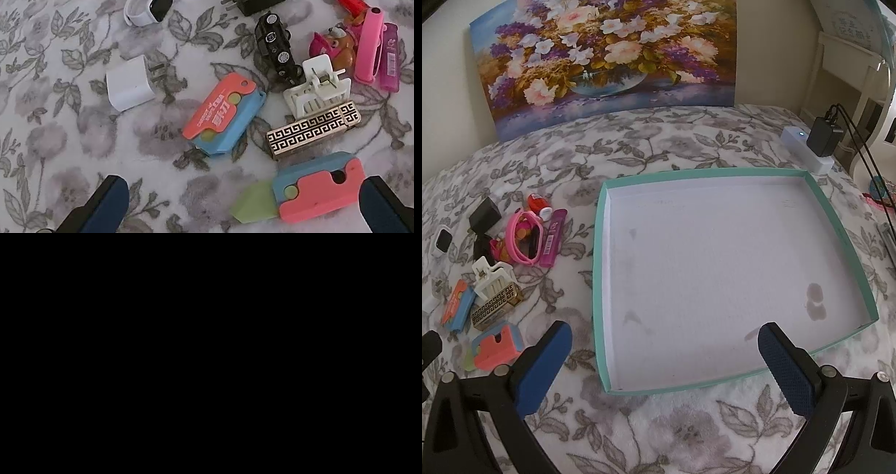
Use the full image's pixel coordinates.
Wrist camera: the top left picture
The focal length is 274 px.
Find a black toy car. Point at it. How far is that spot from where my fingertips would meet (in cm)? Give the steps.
Where the fingertips would meet: at (241, 170), depth ~ 13.1 cm
Black toy car: at (275, 46), depth ~ 23.1 cm
Forward = object depth - fingertip depth = 23.1 - 13.1 = 10.0 cm
Right of the fingertips ~ 2.9 cm
Down from the fingertips ~ -8.0 cm
Distance = sqrt(forward**2 + right**2 + down**2) = sqrt(10.0**2 + 2.9**2 + (-8.0)**2) = 13.1 cm
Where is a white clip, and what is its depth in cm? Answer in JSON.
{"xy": [317, 90], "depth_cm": 19.5}
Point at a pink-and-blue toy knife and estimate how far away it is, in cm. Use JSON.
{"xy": [317, 187], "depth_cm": 18.6}
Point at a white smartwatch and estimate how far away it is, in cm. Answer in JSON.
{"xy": [149, 3], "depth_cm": 27.2}
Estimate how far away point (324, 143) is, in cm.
21.9
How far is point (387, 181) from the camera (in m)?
0.198
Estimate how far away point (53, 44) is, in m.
0.311
